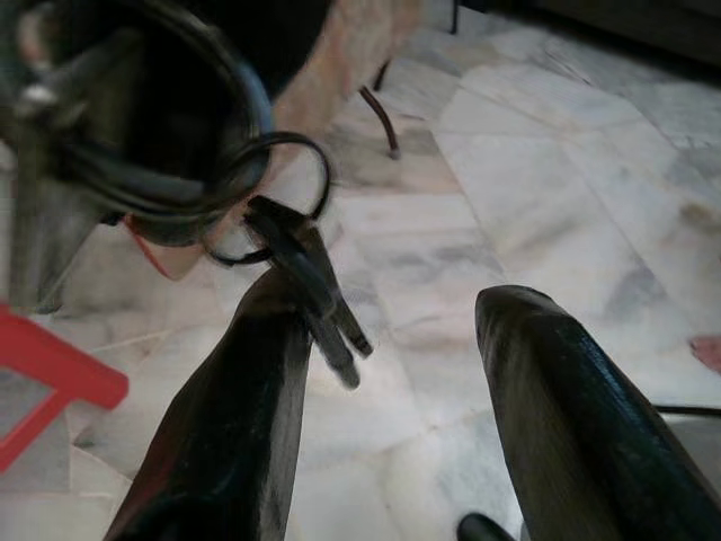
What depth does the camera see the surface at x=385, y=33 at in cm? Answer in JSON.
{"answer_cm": 97.2}
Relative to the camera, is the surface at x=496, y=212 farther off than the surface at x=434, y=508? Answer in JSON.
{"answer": true}
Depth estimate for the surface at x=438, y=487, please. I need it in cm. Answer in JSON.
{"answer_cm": 75.4}
